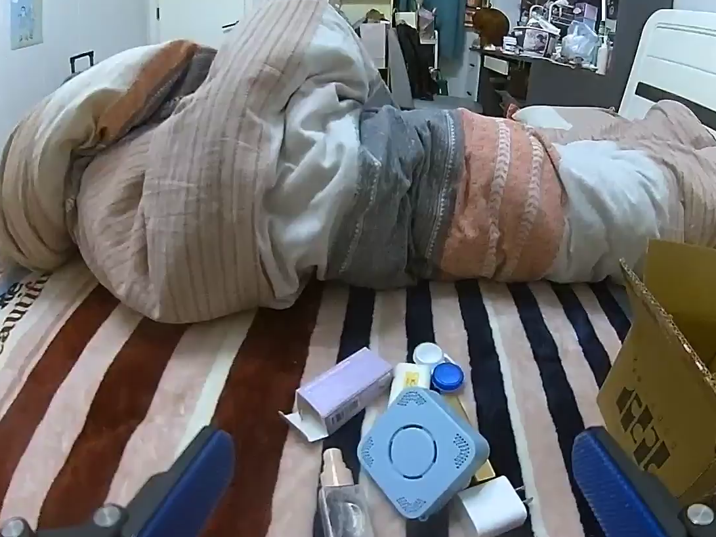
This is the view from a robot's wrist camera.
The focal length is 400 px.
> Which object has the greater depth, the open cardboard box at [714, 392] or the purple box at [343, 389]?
The purple box.
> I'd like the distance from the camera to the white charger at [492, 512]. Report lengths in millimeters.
Roughly 267 mm from the viewpoint.
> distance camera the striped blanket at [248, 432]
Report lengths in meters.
0.329 m, roughly.
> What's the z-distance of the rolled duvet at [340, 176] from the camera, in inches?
14.0 in.
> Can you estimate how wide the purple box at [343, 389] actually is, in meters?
Best guess: 0.048 m.
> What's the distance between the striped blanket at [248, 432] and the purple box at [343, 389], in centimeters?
Best guess: 9.6 cm.
